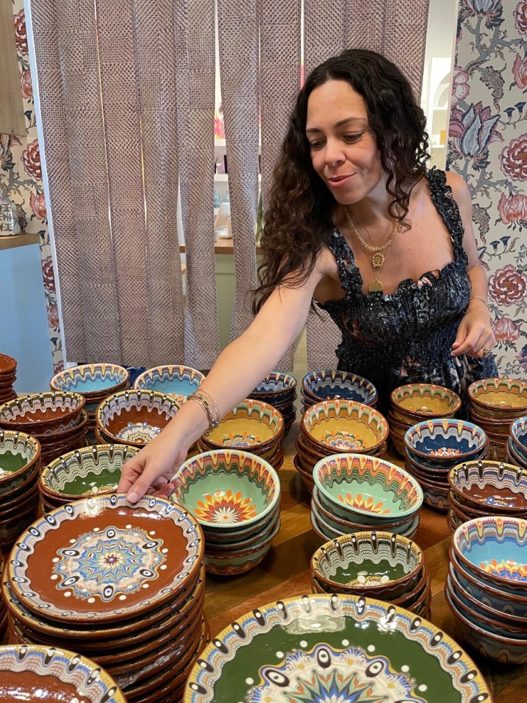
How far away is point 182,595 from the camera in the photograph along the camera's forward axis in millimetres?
694

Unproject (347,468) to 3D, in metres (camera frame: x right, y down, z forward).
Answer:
(0.17, 0.24, 1.10)

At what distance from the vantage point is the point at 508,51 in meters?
2.63

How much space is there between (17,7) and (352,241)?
2.54m

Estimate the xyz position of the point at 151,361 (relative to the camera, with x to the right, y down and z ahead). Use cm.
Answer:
(-70, 6, 344)

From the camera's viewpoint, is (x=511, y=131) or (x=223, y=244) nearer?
(x=511, y=131)

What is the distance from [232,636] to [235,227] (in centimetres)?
257

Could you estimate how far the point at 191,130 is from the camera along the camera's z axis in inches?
114

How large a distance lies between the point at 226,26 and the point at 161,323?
159 cm

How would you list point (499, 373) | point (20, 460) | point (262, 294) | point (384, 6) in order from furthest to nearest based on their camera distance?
point (499, 373) → point (384, 6) → point (262, 294) → point (20, 460)

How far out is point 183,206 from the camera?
303 cm

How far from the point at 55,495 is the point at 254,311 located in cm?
69

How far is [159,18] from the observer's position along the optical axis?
2.77 meters

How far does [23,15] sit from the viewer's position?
2967 mm

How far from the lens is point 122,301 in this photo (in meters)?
3.34

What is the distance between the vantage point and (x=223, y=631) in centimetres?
68

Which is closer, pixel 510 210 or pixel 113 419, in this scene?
pixel 113 419

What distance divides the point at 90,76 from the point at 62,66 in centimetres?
17

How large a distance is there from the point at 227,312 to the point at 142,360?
26.4 inches

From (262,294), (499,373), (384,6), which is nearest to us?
(262,294)

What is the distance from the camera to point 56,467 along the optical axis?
1032 millimetres

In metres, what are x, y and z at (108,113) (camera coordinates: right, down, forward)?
(-0.83, -1.28, 2.99)

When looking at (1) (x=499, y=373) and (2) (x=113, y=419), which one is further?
(1) (x=499, y=373)
